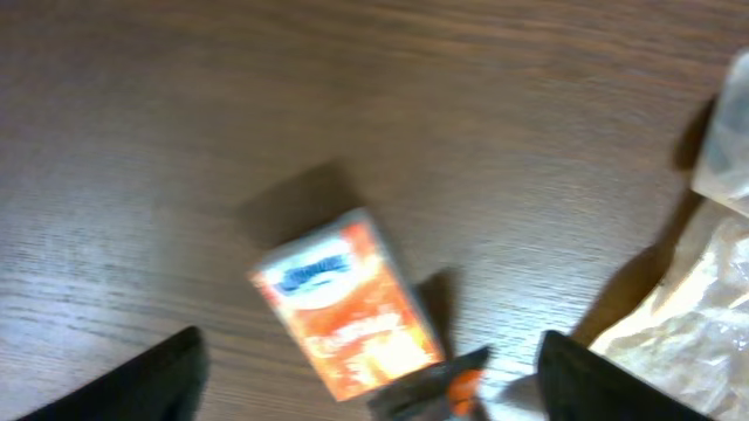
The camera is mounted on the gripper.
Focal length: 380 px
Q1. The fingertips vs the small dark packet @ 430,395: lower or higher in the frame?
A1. Higher.

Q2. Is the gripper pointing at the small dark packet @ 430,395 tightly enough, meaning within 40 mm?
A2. No.

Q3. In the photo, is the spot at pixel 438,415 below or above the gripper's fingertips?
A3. Below.

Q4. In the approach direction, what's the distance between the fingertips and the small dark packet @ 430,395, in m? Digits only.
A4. 0.071

